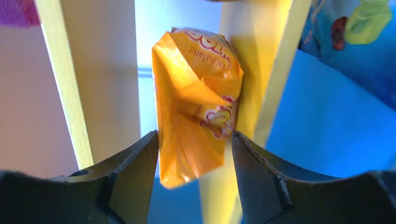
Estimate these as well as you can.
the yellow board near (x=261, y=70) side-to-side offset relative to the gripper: 1.9 inches right
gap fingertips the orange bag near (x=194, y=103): 1.0 inches
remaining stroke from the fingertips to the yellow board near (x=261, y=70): 1.3 inches
